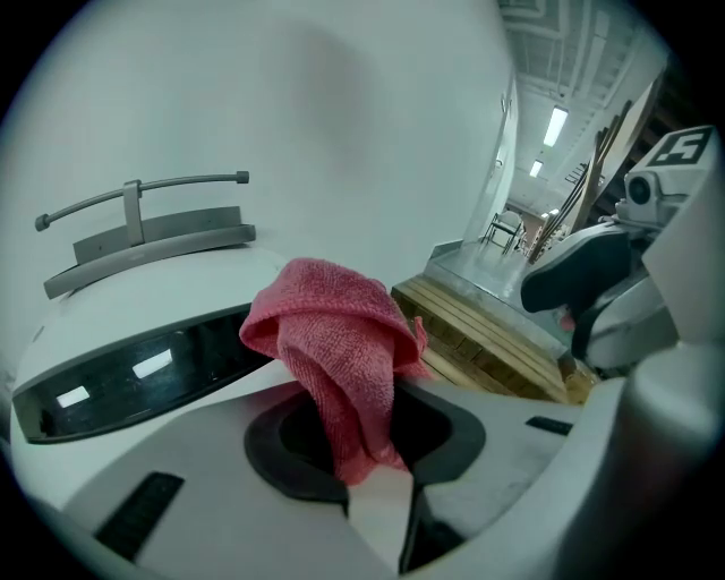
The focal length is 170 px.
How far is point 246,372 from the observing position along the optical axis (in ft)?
0.32

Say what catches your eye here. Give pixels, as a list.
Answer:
- white wall (339, 102)
- grey bar (133, 212)

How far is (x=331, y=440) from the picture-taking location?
0.07 m

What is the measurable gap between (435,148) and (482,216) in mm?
1788

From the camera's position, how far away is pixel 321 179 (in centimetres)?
32.7

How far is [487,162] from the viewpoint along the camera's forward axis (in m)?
1.08

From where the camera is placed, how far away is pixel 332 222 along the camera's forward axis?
1.350 ft

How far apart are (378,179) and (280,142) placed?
29.0 centimetres

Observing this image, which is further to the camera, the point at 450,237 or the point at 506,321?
the point at 450,237

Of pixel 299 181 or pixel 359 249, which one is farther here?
pixel 359 249

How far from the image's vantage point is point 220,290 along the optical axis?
0.394 ft

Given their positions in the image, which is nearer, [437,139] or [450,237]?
[437,139]

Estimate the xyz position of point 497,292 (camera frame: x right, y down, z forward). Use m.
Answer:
(0.873, 0.023, 0.912)

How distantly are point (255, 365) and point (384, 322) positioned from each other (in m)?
0.10

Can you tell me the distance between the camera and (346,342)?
0.239ft

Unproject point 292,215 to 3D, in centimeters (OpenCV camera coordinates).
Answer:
(-14.0, -15.3, 32.8)

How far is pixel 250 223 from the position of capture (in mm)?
272

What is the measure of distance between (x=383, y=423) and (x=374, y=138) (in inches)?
20.77
